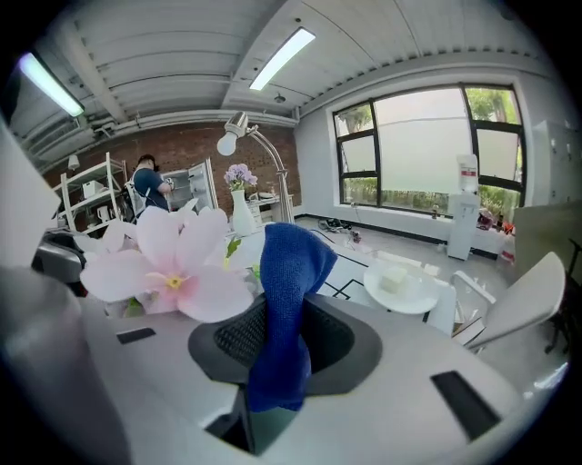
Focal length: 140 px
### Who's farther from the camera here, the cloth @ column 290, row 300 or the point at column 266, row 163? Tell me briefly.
Farther: the point at column 266, row 163

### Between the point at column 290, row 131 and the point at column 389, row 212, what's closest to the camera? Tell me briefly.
The point at column 389, row 212, it seems.

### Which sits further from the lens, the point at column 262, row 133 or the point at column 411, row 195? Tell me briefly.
The point at column 262, row 133, it's more distant.

